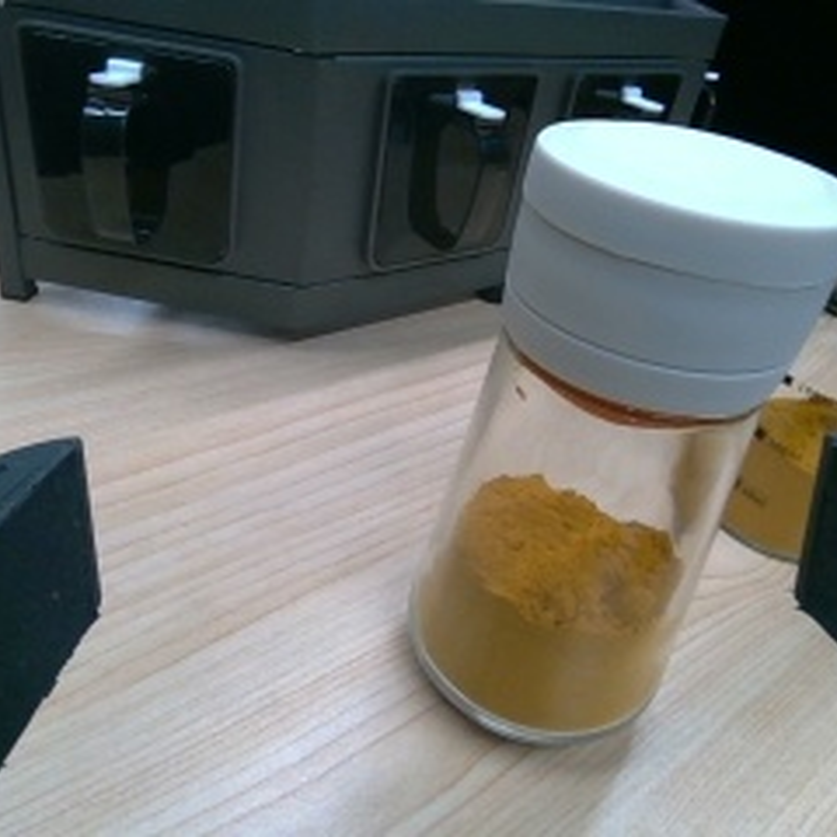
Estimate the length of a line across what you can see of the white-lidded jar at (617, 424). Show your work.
Physical size ≈ 15.4 cm
Edges: (514, 736), (713, 137)
Size in the image = √((713 − 514)² + (736 − 137)²) = 631 px
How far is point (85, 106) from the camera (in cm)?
29.4
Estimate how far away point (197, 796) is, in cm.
18.1
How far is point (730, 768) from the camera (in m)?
0.206
